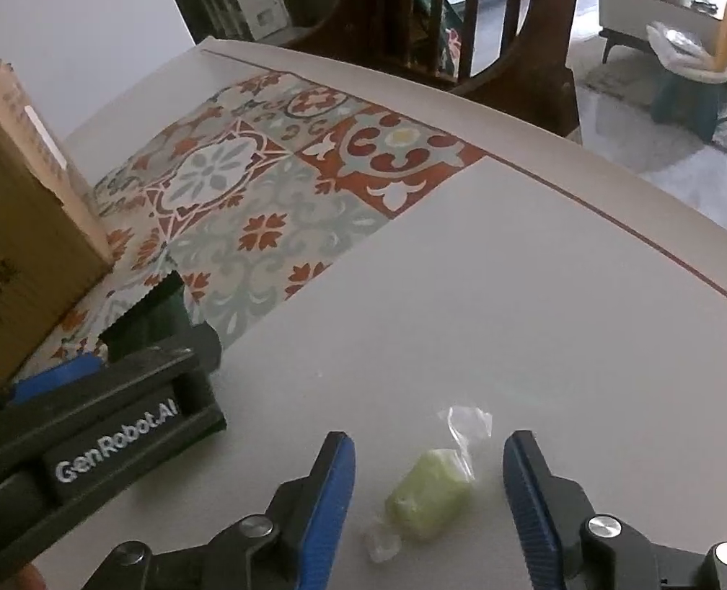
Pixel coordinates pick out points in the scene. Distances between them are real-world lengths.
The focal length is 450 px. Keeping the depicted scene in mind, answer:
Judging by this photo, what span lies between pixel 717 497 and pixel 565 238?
111mm

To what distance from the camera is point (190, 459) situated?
151 mm

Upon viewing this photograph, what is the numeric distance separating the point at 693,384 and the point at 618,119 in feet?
5.174

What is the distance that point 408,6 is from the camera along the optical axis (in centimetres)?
48.4

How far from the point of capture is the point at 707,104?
105.7 cm

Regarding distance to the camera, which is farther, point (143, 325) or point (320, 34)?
point (320, 34)

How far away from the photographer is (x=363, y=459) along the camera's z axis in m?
0.132

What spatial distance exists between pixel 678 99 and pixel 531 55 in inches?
52.20

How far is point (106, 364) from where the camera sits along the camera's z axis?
0.198m

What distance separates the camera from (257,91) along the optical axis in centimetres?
34.4

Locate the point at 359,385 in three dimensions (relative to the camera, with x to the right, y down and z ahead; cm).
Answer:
(-0.2, 3.0, 14.9)

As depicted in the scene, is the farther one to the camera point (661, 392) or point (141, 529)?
point (141, 529)

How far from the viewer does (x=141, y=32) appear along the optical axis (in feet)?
3.451

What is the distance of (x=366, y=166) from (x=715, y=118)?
1.567 meters

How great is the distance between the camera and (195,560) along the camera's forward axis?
6.5 centimetres

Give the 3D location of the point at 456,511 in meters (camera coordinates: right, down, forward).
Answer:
(0.025, 0.060, 0.112)

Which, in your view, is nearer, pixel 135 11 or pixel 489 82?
pixel 489 82

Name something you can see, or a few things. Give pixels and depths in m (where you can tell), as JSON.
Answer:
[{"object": "dark wooden chair", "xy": [459, 21]}, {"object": "small pale green wrapped candy", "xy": [428, 501], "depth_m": 0.111}]
